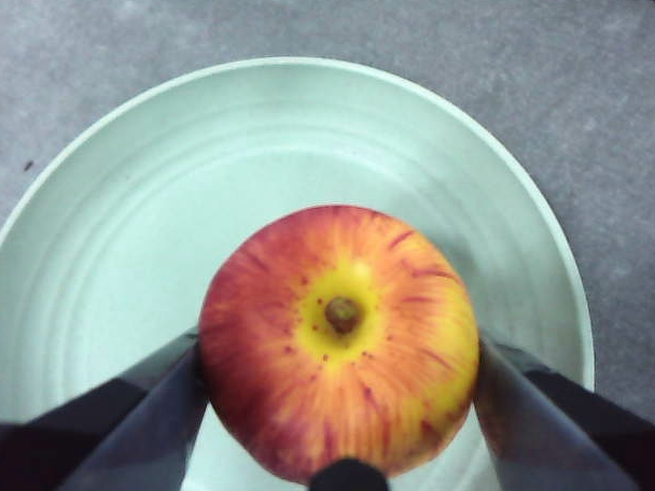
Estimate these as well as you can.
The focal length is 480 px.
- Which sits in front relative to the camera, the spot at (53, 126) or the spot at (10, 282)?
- the spot at (10, 282)
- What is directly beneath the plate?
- The plate is resting on a grey surface.
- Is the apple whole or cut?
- Whole
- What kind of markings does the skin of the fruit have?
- Red streaks and small dark spots
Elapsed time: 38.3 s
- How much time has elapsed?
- 38.3 s
